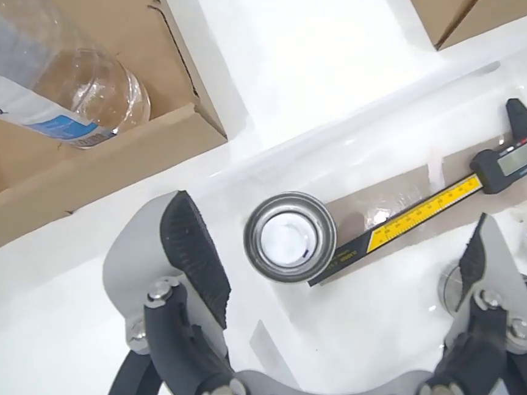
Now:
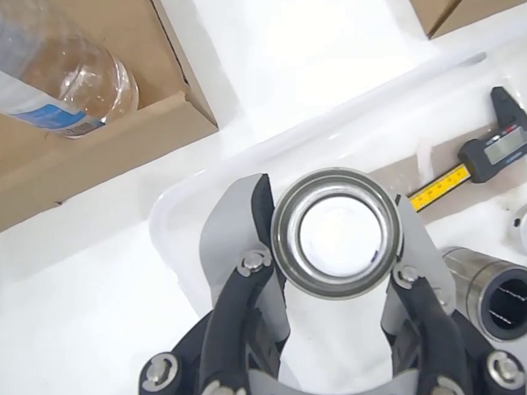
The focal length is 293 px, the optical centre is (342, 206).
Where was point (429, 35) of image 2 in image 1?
[436, 46]
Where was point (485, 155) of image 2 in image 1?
[499, 166]
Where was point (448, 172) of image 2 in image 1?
[459, 181]
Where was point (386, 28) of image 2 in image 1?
[394, 40]
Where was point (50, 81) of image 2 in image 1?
[63, 93]
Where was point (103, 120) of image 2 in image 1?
[115, 131]
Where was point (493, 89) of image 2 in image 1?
[509, 100]
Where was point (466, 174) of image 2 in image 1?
[478, 184]
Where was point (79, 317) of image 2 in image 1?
[86, 327]
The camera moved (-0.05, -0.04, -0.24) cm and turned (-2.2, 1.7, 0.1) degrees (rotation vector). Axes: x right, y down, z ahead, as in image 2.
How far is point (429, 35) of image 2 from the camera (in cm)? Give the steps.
In image 1: (436, 46)
Lens distortion: small
Without the rotation = (436, 46) rotated by (2.2, -1.7, -0.1) degrees = (428, 32)
Shift in y = 32 - 35 = -3 px, too small to triangulate
Depth by eye: about 24.5 cm
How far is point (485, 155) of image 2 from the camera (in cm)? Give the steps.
In image 1: (499, 166)
Lens distortion: small
Without the rotation = (499, 166) rotated by (2.2, -1.7, -0.1) degrees = (489, 155)
Shift in x = 489 - 485 = 4 px, too small to triangulate
Depth by eye: about 23.8 cm
